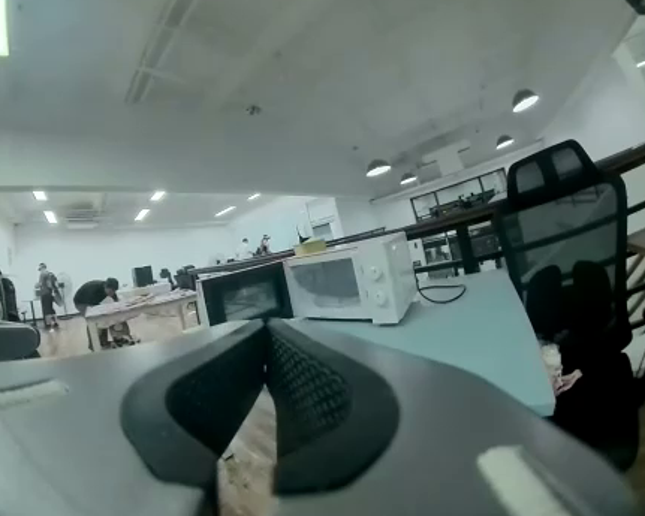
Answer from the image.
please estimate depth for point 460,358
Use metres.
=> Approximately 0.49 meters
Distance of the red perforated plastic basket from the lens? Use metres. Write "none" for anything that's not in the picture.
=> none
